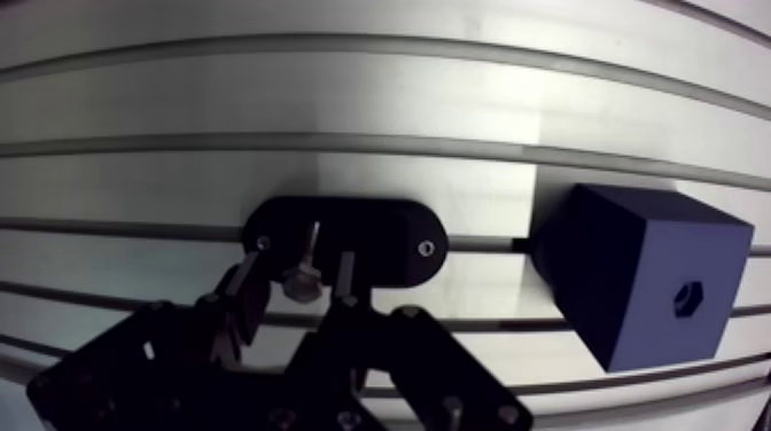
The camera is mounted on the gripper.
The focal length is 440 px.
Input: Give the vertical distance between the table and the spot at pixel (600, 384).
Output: About 0.0 centimetres.
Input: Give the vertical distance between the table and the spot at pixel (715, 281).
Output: About 7.0 centimetres.
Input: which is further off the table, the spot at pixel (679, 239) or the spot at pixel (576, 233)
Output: The spot at pixel (679, 239).
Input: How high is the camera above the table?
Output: About 21.7 centimetres.
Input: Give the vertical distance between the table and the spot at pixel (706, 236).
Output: About 6.9 centimetres.
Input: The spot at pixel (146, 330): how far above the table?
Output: About 11.3 centimetres.
